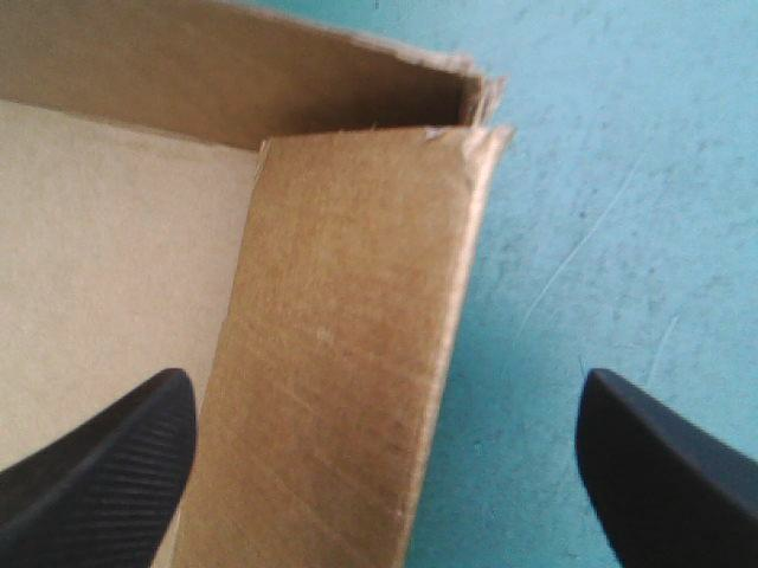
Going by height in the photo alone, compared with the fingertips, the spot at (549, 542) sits lower.
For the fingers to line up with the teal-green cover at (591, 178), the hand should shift 77 mm right.
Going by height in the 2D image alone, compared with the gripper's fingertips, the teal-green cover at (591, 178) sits higher.
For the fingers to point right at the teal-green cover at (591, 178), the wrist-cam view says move up.
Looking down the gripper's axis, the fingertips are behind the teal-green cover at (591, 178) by 111 mm.
